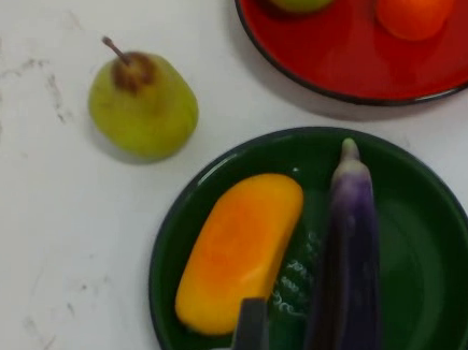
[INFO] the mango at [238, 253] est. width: 5.7 cm
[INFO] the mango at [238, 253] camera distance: 42.0 cm
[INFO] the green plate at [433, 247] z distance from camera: 45.9 cm
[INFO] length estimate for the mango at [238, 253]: 11.8 cm
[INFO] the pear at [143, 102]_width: 7.7 cm
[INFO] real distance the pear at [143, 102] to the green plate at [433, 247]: 22.3 cm
